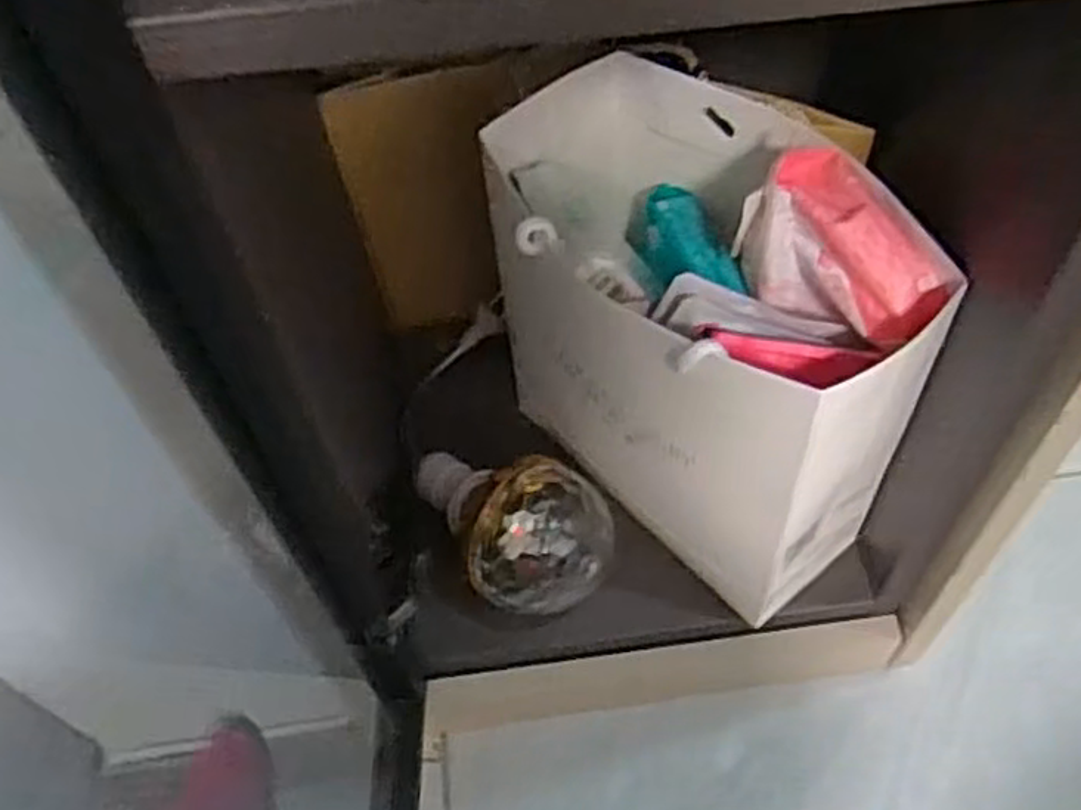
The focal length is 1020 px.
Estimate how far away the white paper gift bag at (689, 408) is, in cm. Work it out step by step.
Opposite edges: (479, 134), (870, 510)
Physical size ≈ 30.1 cm
Apparent size = √((870 − 479)² + (510 − 134)²) = 542 px
Depth = focal length × physical size / apparent size = 1020 × 30.1 / 542 = 56.6 cm
